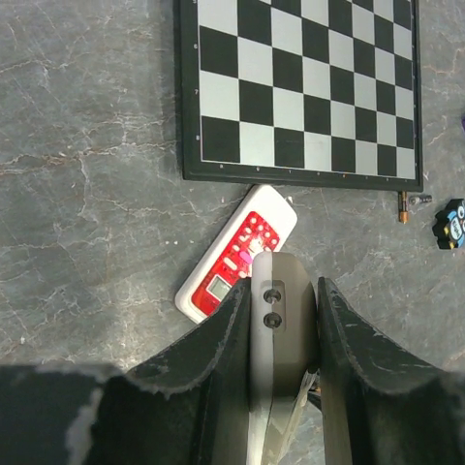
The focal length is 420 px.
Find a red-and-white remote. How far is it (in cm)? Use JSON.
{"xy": [258, 230], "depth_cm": 36.3}
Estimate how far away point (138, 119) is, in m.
0.315
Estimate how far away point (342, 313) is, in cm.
10.8
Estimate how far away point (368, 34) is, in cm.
45.1
